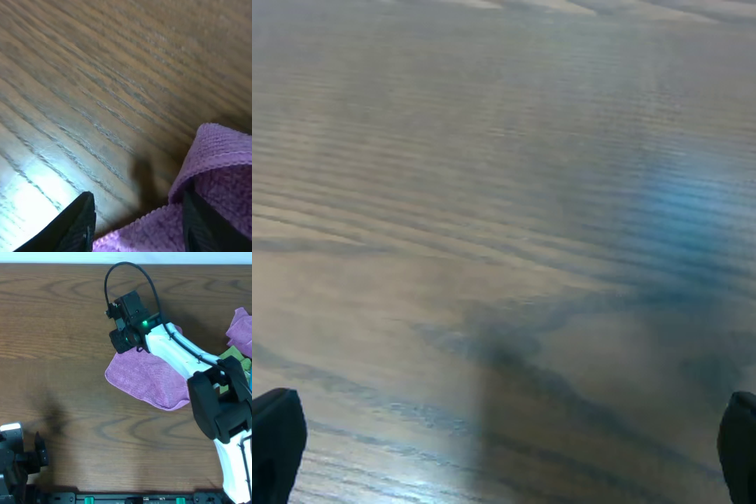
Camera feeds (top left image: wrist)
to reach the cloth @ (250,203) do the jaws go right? Yes.
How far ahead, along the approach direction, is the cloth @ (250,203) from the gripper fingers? 0.012 meters.
